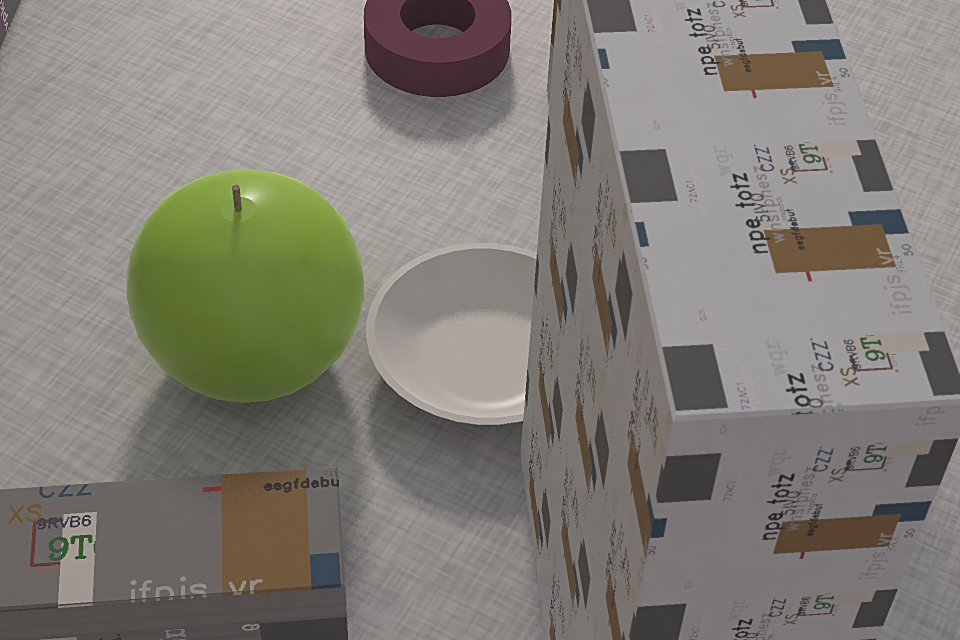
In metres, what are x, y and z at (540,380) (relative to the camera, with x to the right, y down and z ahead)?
(0.019, 0.019, 0.529)

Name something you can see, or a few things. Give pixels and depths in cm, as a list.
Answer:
- bowl (457,331): 63.1 cm

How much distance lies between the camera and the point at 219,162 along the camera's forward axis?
2.266 feet

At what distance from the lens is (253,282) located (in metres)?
0.557

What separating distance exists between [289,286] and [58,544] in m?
0.110

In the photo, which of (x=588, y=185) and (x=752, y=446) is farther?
(x=588, y=185)

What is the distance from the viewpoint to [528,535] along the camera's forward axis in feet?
1.896

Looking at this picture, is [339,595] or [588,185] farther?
[339,595]

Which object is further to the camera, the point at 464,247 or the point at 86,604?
the point at 464,247

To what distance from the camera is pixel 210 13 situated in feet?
2.465

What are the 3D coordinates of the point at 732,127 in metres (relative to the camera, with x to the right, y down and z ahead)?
(0.056, -0.042, 0.378)

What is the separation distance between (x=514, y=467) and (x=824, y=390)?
275 millimetres

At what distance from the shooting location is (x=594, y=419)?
1.387 feet

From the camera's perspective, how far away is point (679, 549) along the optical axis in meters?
0.359

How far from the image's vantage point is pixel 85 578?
0.519 meters

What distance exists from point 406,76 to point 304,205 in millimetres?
154

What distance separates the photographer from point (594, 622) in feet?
1.448

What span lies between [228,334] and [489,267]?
0.399 feet
